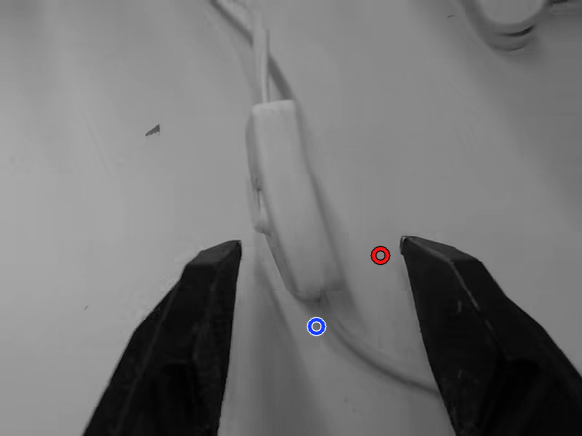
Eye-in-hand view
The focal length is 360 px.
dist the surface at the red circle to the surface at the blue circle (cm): 3.1
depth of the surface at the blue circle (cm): 11.1
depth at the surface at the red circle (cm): 11.8
